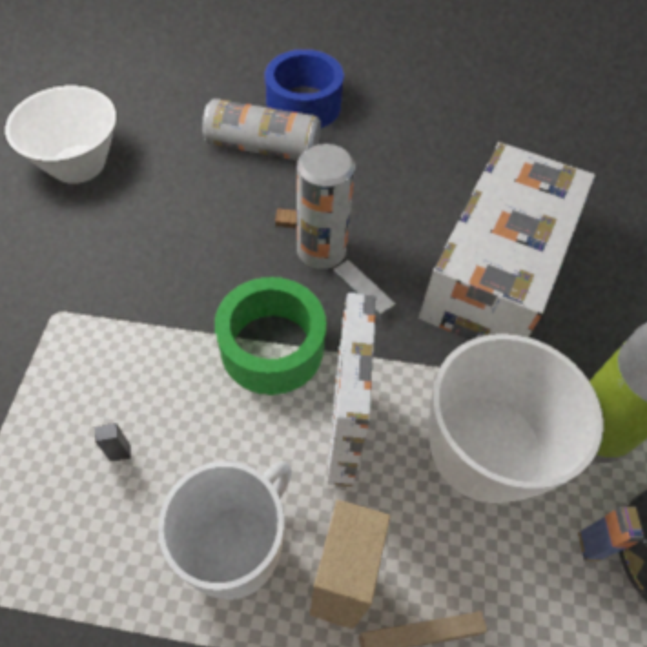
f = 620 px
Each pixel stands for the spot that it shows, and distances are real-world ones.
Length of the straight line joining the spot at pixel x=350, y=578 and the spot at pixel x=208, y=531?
18.6 centimetres

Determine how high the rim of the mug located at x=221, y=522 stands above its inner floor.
9.5 centimetres

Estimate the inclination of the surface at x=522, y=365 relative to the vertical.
7 degrees

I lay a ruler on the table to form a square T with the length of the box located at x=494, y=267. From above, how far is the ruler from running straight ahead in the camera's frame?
64 degrees

